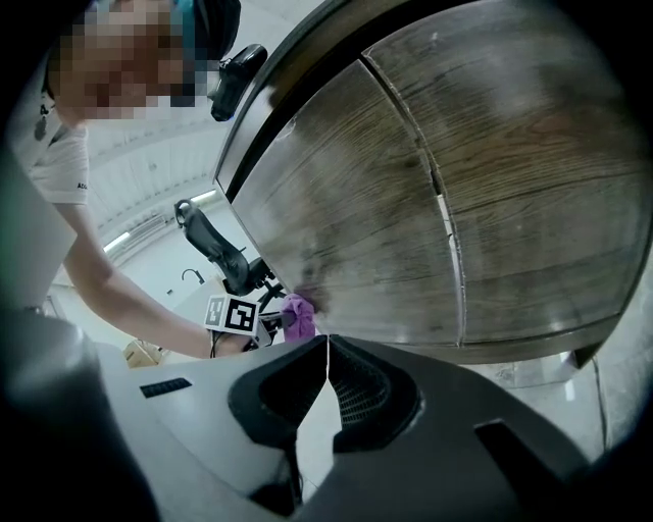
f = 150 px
So how much further back is point 225,273 than point 253,123, then (centimetres)?
Answer:
about 87.4 cm
How far from the camera would you say point 202,193 is (centimetres)?
Answer:
about 303.1 cm
point 381,283 vs point 278,249, which is further away
Answer:
point 278,249
Who's farther from the camera here, point 282,280 or point 260,141?
Answer:
point 282,280
How far would I have to move to get from point 225,273 to point 282,280 in a straight line (centimetres)?
Answer:
about 93.1 cm
